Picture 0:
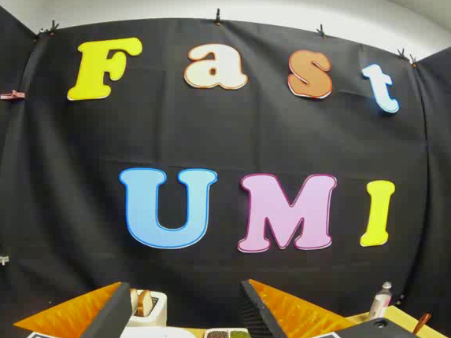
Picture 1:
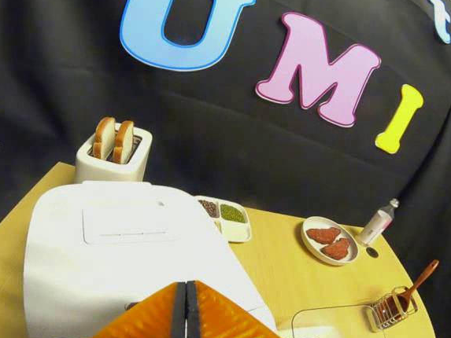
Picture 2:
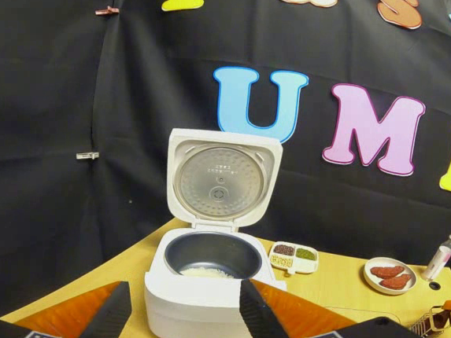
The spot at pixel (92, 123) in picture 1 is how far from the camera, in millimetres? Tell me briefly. Depth: 597 mm.
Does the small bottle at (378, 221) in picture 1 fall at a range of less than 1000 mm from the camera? yes
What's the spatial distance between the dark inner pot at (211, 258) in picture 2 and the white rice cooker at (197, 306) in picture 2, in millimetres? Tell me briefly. They're about 283 mm apart.
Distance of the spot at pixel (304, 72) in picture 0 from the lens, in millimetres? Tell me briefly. Roughly 904 mm from the viewpoint.
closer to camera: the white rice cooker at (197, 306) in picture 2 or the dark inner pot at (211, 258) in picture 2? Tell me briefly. I'd say the white rice cooker.
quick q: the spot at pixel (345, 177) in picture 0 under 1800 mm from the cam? yes
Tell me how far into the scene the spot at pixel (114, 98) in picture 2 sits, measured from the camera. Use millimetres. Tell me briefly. The spot at pixel (114, 98) in picture 2 sits about 925 mm away.
